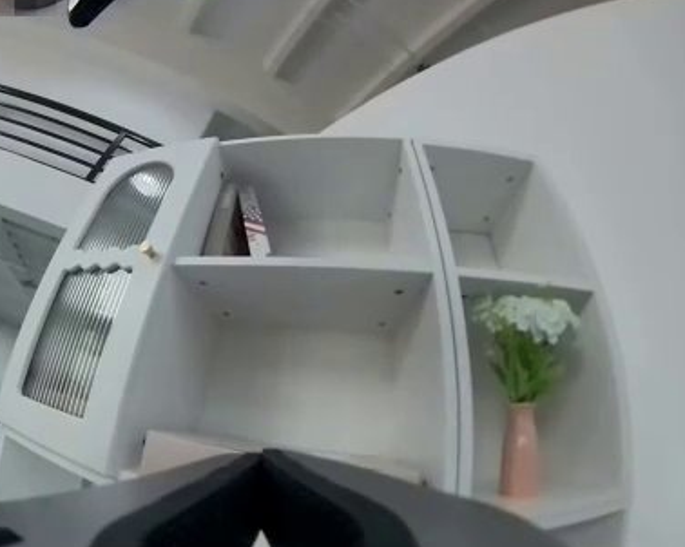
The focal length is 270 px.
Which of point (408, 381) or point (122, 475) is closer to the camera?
point (122, 475)

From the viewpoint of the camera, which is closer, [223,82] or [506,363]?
[506,363]

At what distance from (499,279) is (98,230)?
2.234ft

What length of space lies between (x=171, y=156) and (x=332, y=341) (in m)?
0.528

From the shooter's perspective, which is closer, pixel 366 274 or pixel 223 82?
pixel 366 274

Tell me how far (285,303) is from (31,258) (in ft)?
9.366

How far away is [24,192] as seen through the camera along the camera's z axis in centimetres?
109.9

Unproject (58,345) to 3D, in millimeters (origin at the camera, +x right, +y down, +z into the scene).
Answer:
(-432, 101, 267)

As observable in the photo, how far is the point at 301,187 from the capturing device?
24.85 inches

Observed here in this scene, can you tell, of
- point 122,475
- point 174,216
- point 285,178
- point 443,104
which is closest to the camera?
point 122,475

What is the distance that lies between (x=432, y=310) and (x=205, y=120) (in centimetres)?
370.2

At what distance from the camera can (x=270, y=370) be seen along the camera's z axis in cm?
50.9

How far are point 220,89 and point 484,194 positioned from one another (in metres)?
3.743

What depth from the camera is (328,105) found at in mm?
4427

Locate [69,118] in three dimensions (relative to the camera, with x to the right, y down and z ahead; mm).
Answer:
(-2415, -1634, 1632)

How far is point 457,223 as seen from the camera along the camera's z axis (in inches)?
28.57

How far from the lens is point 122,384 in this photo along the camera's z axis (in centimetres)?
24.6

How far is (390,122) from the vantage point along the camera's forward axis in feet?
4.726

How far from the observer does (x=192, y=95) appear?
289.1 centimetres

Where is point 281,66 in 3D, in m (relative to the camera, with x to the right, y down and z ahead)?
(-0.774, -3.377, 3.901)

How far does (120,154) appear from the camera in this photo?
6.250ft

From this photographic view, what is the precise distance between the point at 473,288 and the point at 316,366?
1.038 feet

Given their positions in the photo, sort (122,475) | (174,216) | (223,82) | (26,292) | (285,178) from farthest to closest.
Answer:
(223,82), (26,292), (285,178), (174,216), (122,475)
